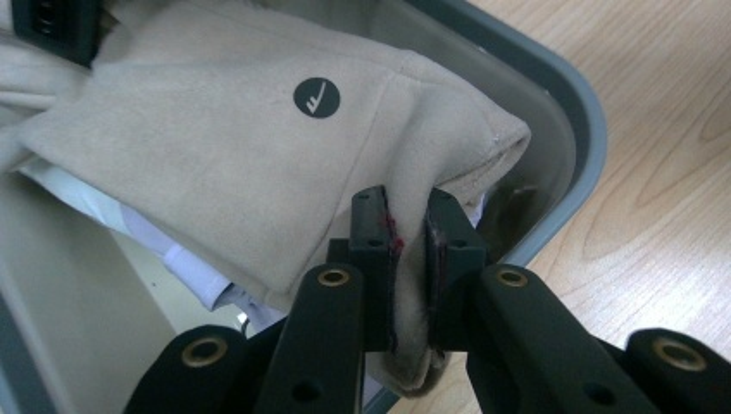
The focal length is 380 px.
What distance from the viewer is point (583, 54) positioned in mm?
216

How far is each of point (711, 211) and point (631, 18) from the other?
12.2 centimetres

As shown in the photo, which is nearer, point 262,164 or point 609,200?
point 262,164

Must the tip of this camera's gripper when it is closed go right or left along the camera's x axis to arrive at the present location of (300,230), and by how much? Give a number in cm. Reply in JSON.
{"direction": "left", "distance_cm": 3.0}

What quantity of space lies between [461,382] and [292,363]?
13.5 centimetres

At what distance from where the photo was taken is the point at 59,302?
147 millimetres

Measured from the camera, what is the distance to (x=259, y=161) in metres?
0.133

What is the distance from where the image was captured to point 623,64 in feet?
0.687

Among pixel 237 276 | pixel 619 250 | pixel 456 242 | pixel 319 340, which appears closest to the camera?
pixel 319 340

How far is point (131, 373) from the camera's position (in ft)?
0.492

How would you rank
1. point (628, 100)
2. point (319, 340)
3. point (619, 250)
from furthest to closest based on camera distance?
point (628, 100) > point (619, 250) > point (319, 340)

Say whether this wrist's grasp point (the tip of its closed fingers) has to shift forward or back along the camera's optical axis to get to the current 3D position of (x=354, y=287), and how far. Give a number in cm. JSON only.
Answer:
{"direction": "back", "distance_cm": 4.4}

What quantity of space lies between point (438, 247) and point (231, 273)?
7.2 centimetres

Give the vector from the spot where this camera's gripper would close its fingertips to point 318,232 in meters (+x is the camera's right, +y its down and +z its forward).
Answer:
(-0.024, 0.000, 0.002)

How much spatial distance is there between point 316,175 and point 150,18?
110 millimetres

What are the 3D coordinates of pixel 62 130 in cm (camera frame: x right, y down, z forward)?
(-11.6, -3.0, 14.3)

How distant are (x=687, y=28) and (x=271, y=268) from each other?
26.1cm

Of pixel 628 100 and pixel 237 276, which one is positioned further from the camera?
pixel 628 100

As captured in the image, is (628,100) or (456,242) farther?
(628,100)

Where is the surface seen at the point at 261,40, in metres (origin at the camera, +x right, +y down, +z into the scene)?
(-0.043, -0.069, 0.154)

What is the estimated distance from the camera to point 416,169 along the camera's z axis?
10.2cm

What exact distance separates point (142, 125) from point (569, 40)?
0.232 m

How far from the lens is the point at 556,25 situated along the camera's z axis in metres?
0.226

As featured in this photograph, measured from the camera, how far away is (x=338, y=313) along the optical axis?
2.48 inches

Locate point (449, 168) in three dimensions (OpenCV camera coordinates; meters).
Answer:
(0.024, -0.011, 0.109)

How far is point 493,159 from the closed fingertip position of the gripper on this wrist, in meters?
0.038

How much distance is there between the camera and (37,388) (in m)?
0.116
